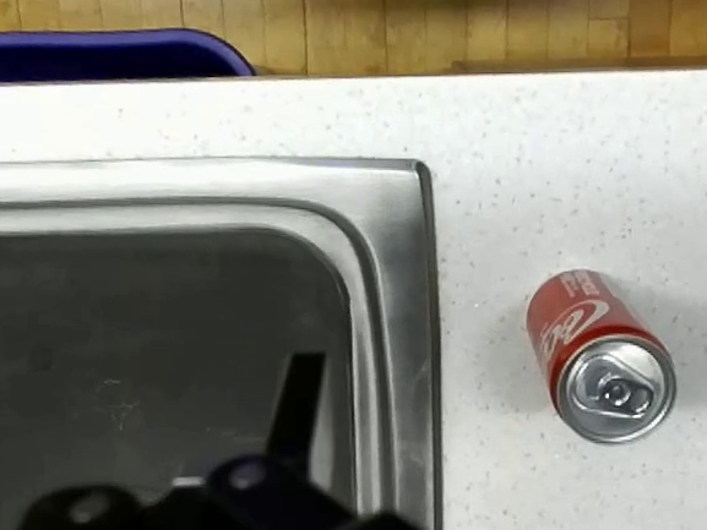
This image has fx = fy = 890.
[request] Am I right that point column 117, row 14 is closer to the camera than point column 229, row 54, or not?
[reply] nope
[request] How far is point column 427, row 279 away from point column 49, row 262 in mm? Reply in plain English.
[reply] Taking depth into account, point column 427, row 279 and point column 49, row 262 are 290 mm apart.
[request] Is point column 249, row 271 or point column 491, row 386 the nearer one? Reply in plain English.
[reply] Between point column 249, row 271 and point column 491, row 386, the one that comes first in depth is point column 491, row 386.
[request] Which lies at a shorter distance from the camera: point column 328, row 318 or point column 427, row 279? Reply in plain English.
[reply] The nearer to the camera, of point column 328, row 318 and point column 427, row 279, is point column 427, row 279.
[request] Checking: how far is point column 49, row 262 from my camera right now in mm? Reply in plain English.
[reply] The camera is separated from point column 49, row 262 by 635 mm.
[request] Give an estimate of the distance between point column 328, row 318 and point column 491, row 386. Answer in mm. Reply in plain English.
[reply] The distance separating point column 328, row 318 and point column 491, row 386 is roughly 160 mm.
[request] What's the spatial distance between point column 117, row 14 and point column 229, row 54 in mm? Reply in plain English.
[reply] The 3D distance between point column 117, row 14 and point column 229, row 54 comes to 587 mm.
